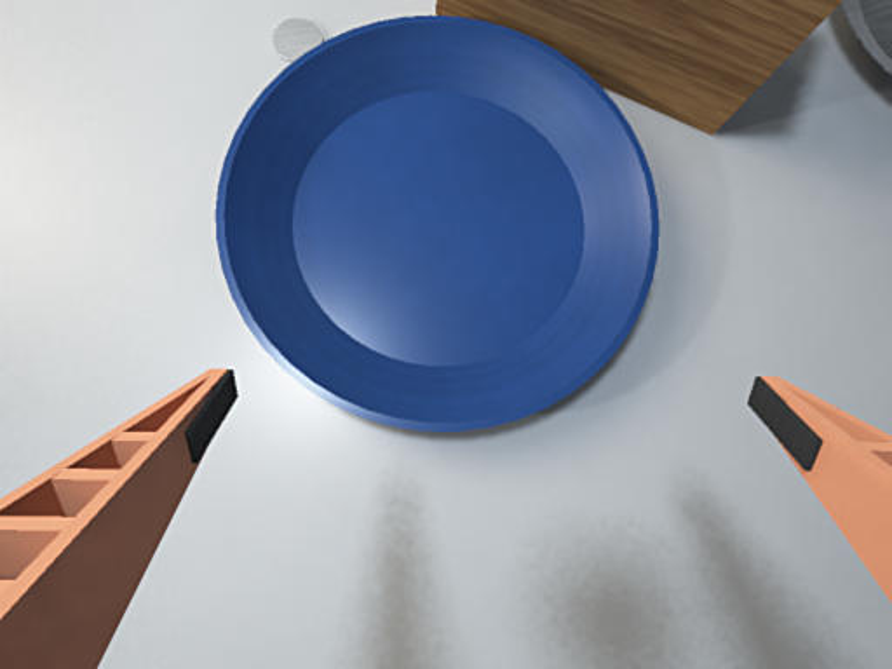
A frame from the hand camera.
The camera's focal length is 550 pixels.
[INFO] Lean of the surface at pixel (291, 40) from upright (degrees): 90°
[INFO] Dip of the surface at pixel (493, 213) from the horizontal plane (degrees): 0°
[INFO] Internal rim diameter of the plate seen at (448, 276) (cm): 18.5 centimeters
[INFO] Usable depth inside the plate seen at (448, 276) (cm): 1.6 centimeters
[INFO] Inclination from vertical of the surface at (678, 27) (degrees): 0°
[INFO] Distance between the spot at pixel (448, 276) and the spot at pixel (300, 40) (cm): 13.8 centimeters
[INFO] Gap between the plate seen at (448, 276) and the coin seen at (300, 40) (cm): 1.8 centimeters
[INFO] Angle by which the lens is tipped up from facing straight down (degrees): 12°
